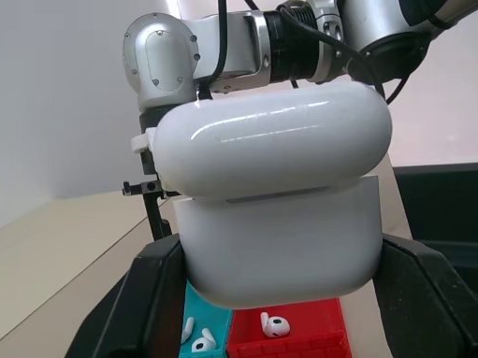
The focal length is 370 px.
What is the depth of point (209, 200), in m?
0.084
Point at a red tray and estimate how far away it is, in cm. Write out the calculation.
Pixel: (313, 354)
Endpoints: (227, 352), (346, 338)
Size in pixels = sqrt((346 - 227)^2 + (352 - 338)^2) = 120 px
True size: about 7.0 cm
Distance from the camera = focal length * true size / size in pixels = 370 * 7.0 / 120 = 21.6 cm
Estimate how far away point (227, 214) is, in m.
0.086
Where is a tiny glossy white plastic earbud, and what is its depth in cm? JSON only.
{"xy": [189, 332], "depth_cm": 28.1}
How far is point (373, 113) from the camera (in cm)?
7.3
